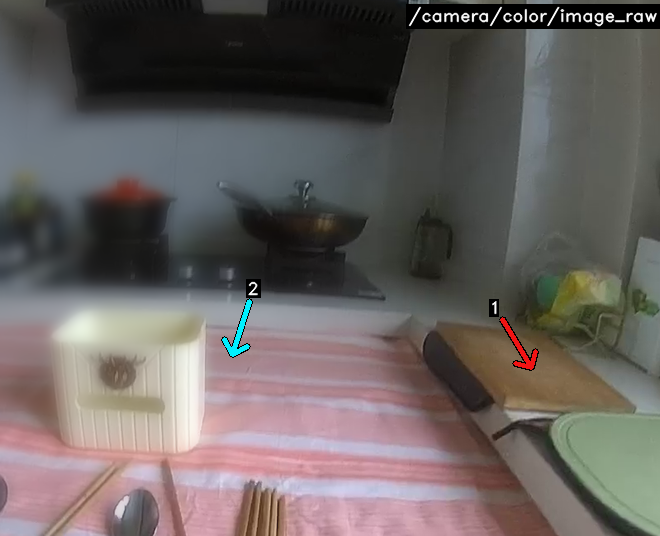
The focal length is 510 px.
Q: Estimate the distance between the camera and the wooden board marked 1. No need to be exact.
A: 69 centimeters.
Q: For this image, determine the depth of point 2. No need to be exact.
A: 81 centimeters.
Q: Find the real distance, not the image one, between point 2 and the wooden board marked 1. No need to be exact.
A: 47 centimeters.
